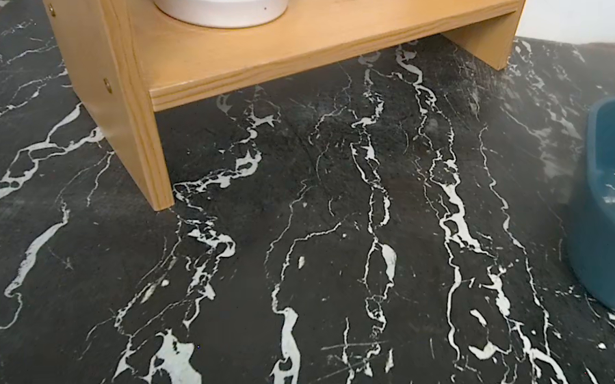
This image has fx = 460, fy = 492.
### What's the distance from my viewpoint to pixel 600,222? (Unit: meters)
approximately 0.230 meters

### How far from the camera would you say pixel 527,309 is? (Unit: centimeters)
approximately 25.4 centimeters

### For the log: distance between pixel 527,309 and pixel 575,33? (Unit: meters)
approximately 0.440 meters

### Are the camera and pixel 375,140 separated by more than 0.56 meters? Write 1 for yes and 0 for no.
0

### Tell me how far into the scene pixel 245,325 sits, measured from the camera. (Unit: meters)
approximately 0.255 meters

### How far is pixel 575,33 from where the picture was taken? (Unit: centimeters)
approximately 53.5 centimeters

